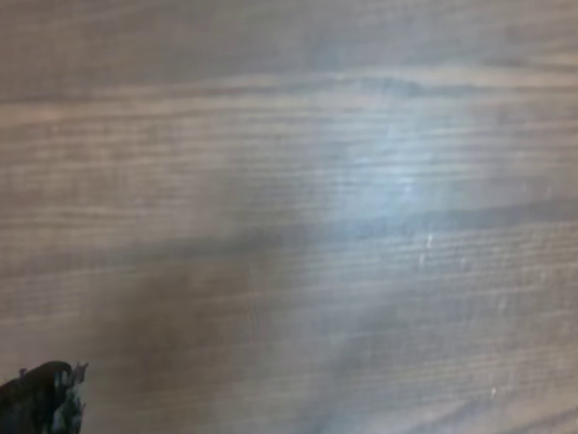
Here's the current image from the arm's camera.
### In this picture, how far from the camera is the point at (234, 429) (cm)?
The point at (234, 429) sits about 26.2 centimetres away.

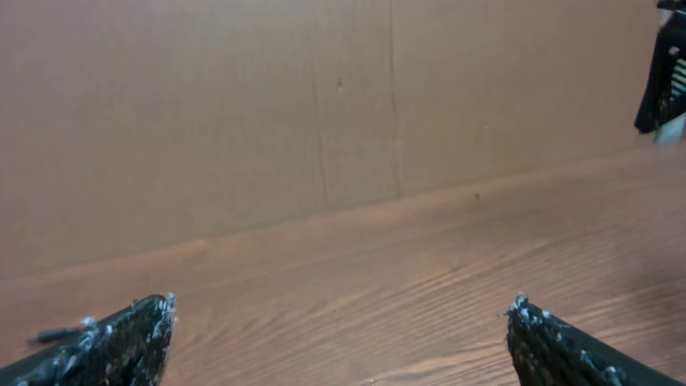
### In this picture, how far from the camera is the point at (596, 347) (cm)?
The point at (596, 347) sits about 6.7 centimetres away.

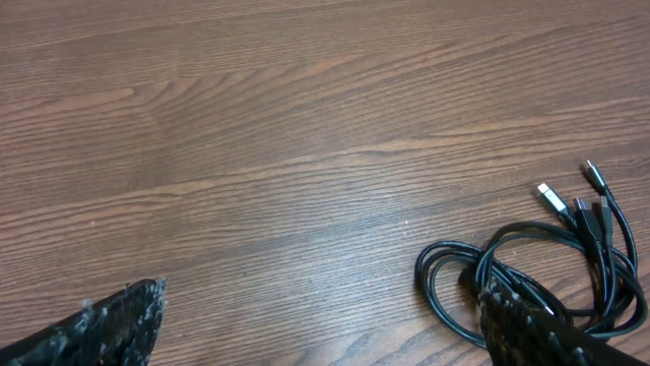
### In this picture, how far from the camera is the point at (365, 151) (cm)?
The point at (365, 151) sits about 32.5 centimetres away.

